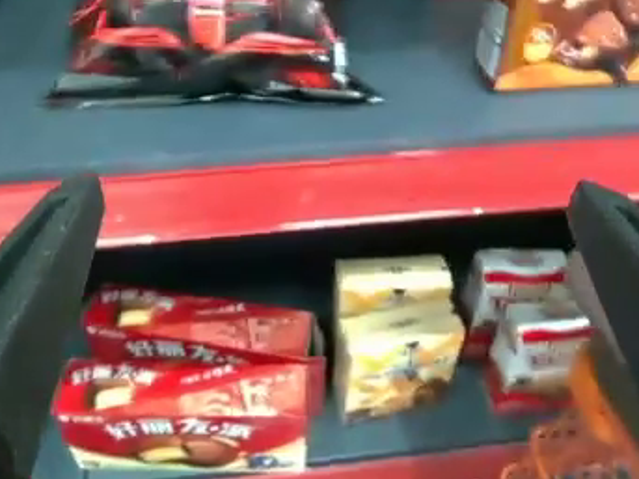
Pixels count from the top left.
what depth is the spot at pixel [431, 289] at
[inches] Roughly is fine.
approx. 25 inches
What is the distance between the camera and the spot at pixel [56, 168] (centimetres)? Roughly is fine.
approx. 33 centimetres
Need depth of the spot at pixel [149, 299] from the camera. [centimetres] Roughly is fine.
approx. 65 centimetres
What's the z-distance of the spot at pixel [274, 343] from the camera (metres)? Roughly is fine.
approx. 0.60 metres
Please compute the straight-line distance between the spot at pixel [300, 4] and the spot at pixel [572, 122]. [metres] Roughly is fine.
approx. 0.18 metres
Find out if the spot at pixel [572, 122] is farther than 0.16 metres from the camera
yes
